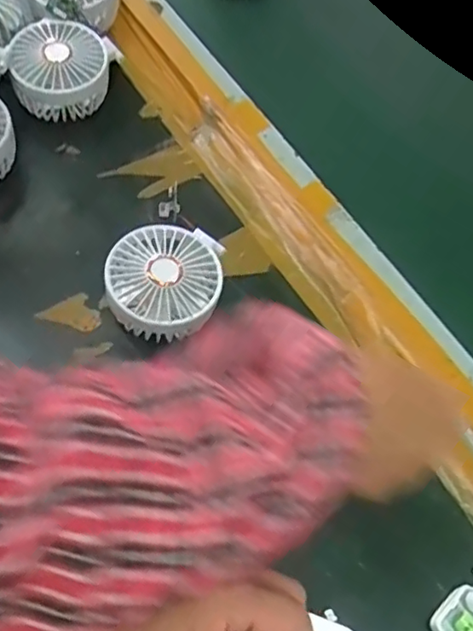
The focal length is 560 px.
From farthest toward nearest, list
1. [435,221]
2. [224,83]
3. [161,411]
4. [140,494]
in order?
[435,221], [224,83], [161,411], [140,494]

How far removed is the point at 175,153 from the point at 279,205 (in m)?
0.11

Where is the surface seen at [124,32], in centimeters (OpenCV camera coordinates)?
(-11.5, -27.8, 59.8)

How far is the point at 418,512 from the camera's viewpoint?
0.42m

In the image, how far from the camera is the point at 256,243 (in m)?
0.51

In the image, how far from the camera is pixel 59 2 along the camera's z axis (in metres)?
0.54

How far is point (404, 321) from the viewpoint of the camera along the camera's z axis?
47.1cm

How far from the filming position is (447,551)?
409 millimetres

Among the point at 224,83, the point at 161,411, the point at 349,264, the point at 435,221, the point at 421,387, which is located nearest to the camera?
the point at 161,411

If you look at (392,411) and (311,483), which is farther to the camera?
(392,411)

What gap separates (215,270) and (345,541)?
0.723 feet

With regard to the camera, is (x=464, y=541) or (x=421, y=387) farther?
(x=464, y=541)

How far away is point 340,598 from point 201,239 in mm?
283

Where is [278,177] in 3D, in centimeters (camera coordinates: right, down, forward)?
(3.4, -11.8, 53.0)

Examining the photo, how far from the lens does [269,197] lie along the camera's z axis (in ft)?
1.73

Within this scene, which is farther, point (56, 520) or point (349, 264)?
point (349, 264)

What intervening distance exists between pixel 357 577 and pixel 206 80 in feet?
1.50

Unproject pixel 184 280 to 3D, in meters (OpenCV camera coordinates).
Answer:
(-0.040, -0.024, 0.429)

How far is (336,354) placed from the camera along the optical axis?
20.4cm

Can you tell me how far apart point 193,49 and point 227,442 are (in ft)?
1.68

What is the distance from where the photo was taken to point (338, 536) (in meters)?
0.40

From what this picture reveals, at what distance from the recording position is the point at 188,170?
53.8cm

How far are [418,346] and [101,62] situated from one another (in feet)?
1.21
